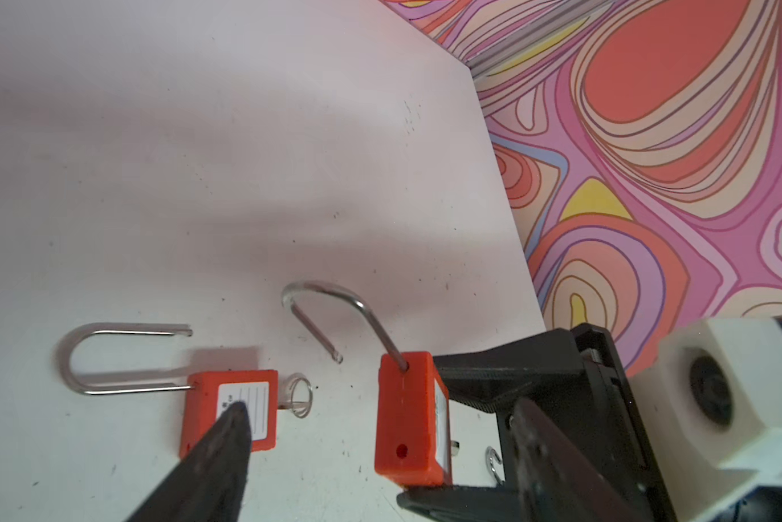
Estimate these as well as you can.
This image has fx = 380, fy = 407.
Q: How long is a straight line from the fingertips to the red padlock? (in centimetres)
A: About 4.8 cm
